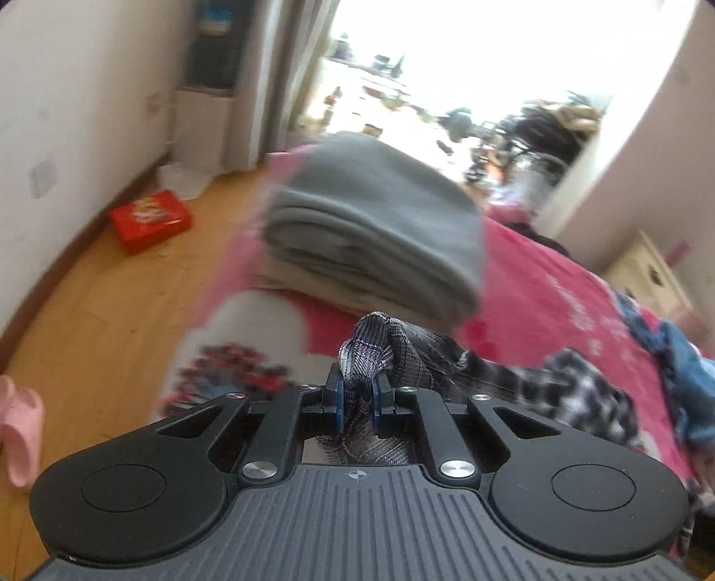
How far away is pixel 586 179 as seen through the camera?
1181mm

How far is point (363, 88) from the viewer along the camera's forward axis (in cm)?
176.5

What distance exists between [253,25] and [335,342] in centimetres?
101.8

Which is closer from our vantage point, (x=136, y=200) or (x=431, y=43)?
(x=136, y=200)

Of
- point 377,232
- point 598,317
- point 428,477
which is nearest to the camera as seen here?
point 428,477

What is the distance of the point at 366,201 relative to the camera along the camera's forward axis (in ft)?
0.99

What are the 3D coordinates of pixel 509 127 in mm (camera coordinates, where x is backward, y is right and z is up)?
(-1486, 806, 902)

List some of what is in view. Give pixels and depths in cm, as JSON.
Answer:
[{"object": "red bedspread", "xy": [559, 304], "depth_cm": 48.5}]

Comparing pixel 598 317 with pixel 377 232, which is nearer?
pixel 377 232

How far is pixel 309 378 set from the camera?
26.7 cm

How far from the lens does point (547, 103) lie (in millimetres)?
1332

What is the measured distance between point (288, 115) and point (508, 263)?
3.598 feet

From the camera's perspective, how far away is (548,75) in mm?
1444

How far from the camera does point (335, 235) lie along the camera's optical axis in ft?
0.89

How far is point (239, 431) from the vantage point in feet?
0.26

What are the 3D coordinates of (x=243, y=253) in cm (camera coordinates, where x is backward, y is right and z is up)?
(-33.5, -12.3, 4.4)

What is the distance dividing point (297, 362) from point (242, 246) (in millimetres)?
153

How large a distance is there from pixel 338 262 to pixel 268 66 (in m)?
0.99
